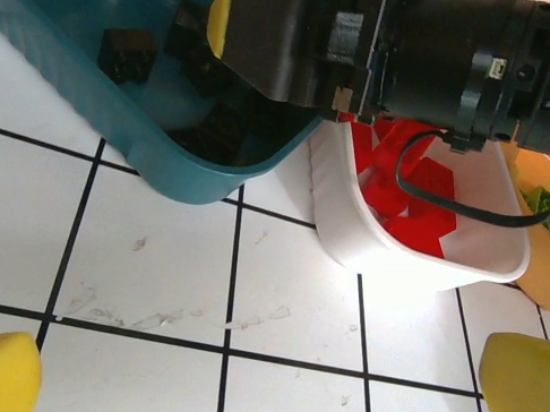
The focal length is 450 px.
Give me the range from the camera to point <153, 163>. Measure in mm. Estimated at 252 mm.
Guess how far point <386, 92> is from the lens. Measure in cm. Point <386, 92> sits about 19 cm away.
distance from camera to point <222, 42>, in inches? About 8 in from the camera.
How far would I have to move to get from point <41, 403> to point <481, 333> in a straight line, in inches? About 13 in.
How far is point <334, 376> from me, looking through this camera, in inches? 11 in, roughly.
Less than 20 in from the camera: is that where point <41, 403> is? yes
